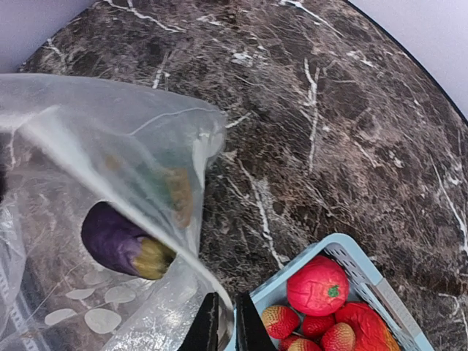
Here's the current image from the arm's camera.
(1) What move in the plane normal to the approach direction makes the tool tip face the bag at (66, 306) head-on?
Solution: 23.7cm left; 20.7cm down
(2) Please say if the blue basket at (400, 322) is on the left or right of the tool.
Solution: right
(3) What depth does the camera see the bag at?
Solution: around 28.0cm
